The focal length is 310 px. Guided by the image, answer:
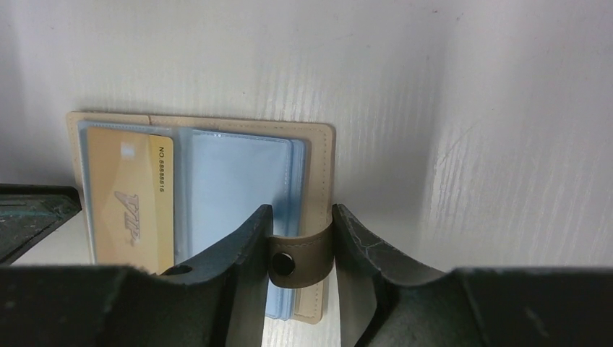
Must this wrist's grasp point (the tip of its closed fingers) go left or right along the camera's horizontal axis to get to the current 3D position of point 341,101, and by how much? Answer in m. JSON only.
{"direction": "right", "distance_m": 0.018}

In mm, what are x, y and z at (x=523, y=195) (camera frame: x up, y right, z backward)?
(-9, 91, -129)

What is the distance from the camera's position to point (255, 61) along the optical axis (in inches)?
5.93

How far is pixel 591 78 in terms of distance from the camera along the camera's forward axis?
0.115 meters

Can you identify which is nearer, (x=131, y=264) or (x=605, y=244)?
(x=605, y=244)

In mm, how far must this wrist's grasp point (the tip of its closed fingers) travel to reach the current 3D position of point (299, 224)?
14

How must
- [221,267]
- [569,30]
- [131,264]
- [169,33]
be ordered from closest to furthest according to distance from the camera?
[221,267] → [569,30] → [169,33] → [131,264]

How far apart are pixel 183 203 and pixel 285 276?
0.085 metres

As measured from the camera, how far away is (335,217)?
13.2 centimetres

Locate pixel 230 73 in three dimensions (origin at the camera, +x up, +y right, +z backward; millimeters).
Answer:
(51, -37, -156)

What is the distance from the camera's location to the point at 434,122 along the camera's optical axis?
5.24 inches

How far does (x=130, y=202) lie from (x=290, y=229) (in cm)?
9.5

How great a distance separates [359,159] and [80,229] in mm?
193

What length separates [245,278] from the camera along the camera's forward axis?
0.276ft

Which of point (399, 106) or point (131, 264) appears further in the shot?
point (131, 264)

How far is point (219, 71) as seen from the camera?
0.515ft

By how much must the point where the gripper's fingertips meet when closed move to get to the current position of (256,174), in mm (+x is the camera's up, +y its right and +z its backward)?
(17, -24, -13)

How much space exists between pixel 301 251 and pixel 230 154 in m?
0.069

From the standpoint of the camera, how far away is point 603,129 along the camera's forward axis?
0.383 ft

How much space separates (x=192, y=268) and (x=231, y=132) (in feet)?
0.324

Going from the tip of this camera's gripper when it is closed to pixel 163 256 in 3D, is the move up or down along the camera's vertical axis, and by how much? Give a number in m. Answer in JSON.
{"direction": "down", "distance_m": 0.031}

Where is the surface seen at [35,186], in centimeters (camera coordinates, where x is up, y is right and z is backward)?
(-0.7, -16.2, -18.7)

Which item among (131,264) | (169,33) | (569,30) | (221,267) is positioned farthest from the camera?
(131,264)

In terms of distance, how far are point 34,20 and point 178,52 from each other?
101mm

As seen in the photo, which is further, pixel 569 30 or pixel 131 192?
pixel 131 192

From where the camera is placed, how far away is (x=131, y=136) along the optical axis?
17.2 centimetres

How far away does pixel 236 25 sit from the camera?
0.150 meters
